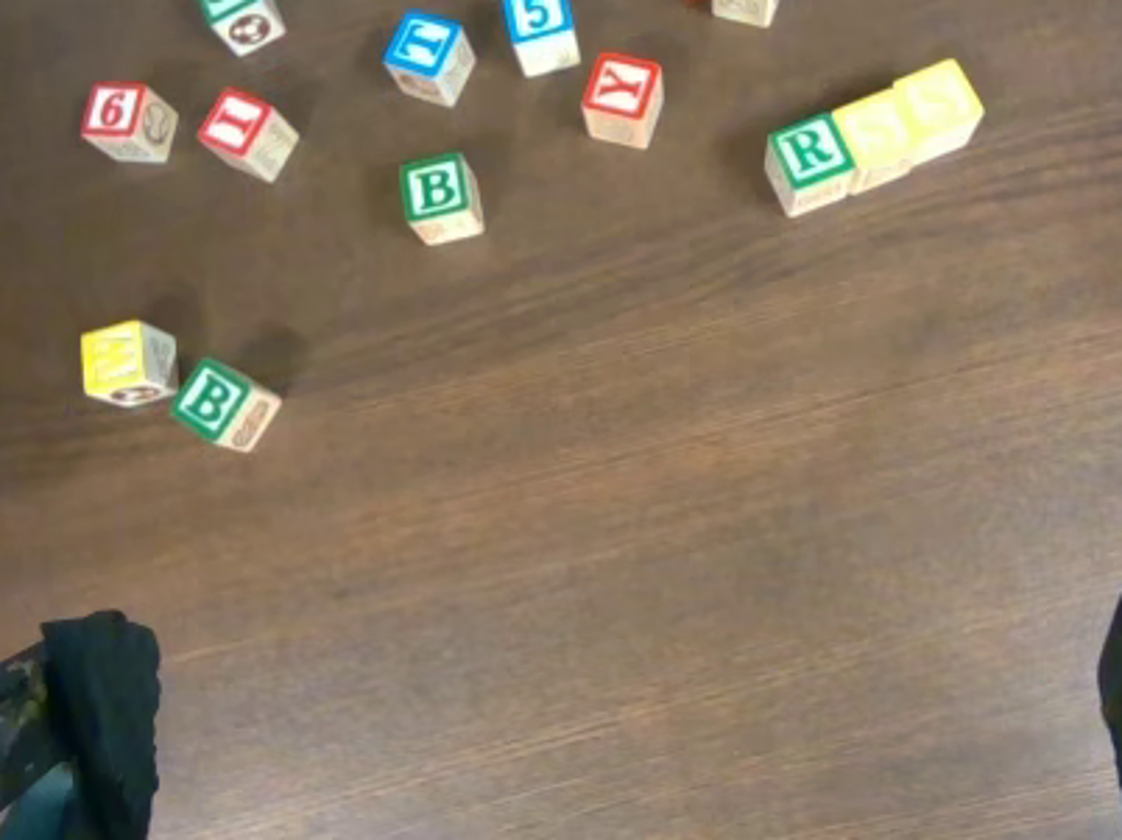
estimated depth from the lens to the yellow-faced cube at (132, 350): 16.4 in
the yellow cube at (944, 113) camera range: 15.6 in
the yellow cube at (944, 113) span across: 1.3 in
